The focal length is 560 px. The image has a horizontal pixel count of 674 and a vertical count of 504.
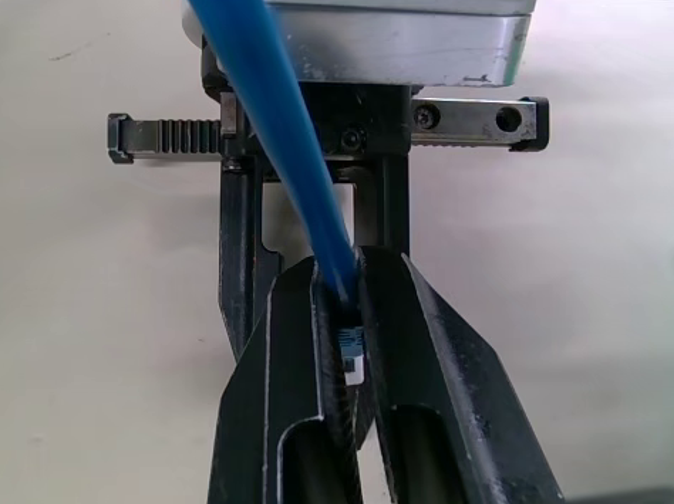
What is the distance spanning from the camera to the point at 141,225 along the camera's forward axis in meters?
0.18

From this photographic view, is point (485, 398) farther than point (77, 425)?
No

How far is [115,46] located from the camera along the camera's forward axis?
0.665 feet

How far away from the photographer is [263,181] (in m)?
0.13

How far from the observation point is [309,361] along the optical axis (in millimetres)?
70

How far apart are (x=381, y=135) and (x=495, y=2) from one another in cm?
4.5

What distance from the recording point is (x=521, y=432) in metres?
0.06

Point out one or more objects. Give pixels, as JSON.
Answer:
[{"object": "cable", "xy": [256, 90]}]

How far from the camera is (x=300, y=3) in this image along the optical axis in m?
0.08

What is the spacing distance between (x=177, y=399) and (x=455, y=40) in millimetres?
138

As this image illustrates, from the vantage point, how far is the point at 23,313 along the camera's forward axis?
175mm

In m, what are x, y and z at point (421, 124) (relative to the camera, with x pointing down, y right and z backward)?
(-0.031, 0.020, -0.139)

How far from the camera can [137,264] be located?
0.592 ft

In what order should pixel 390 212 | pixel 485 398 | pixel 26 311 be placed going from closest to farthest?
pixel 485 398 → pixel 390 212 → pixel 26 311

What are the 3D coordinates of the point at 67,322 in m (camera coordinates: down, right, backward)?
(0.023, -0.087, -0.175)

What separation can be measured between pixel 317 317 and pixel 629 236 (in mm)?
157

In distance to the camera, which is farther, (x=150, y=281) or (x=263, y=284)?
(x=150, y=281)

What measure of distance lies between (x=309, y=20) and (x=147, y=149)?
84mm
